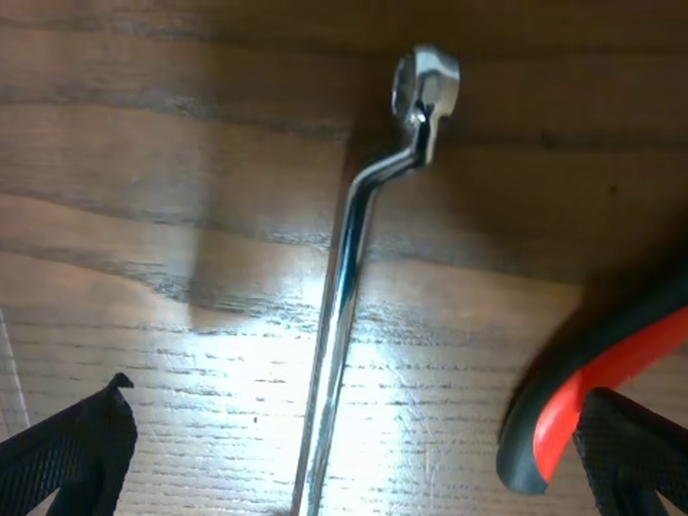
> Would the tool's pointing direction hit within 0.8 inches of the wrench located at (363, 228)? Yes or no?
No
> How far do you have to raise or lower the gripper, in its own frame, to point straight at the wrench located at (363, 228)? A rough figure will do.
0.03 metres up
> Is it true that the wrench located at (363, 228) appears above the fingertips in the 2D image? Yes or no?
Yes
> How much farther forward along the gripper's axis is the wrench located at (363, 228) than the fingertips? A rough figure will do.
About 0.03 metres
